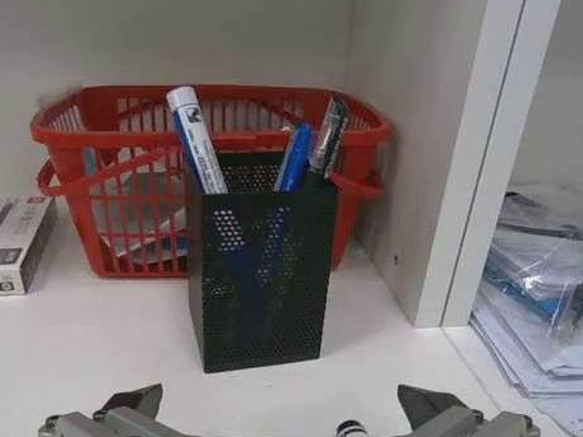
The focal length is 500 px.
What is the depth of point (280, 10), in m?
0.443
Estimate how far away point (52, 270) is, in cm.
39.0
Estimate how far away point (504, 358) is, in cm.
30.2
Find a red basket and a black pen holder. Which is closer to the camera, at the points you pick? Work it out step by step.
Red basket: pixel (111, 136), depth ≈ 30.4 cm
Black pen holder: pixel (260, 241), depth ≈ 25.9 cm
Compare the depths: 25.9 < 30.4
Answer: black pen holder
